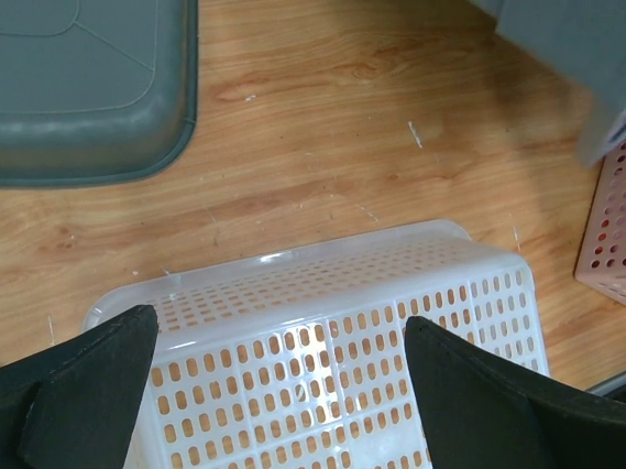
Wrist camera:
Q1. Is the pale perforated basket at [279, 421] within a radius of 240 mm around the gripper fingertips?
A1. yes

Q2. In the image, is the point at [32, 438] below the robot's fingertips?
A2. yes

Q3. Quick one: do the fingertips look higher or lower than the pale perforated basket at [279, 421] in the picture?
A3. higher

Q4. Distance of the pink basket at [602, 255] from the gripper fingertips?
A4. about 16.3 in

